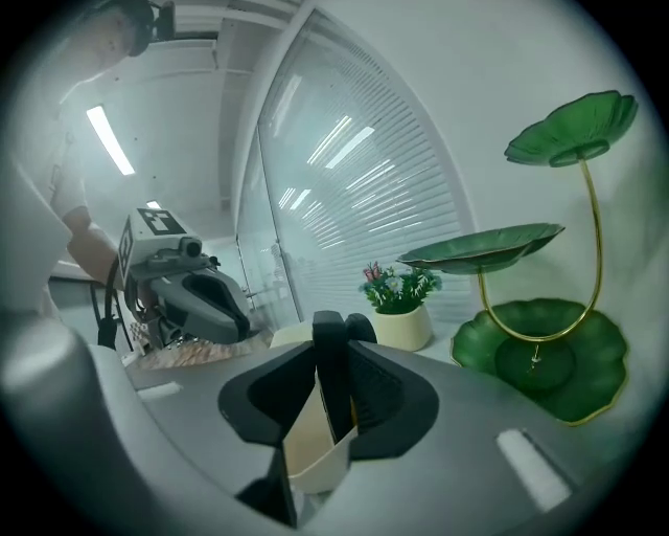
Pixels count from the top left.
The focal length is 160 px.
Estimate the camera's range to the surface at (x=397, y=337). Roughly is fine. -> Estimated at 28 cm.
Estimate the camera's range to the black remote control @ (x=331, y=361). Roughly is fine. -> Estimated at 10 cm.
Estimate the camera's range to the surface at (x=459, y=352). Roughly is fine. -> Estimated at 17 cm.
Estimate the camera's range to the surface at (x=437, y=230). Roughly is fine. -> Estimated at 32 cm.
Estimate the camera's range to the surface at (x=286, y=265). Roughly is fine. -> Estimated at 113 cm.
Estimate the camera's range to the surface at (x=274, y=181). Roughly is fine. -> Estimated at 100 cm.
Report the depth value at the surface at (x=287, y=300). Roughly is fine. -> That's 126 cm.
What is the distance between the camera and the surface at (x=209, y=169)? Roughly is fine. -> I'd estimate 241 cm.
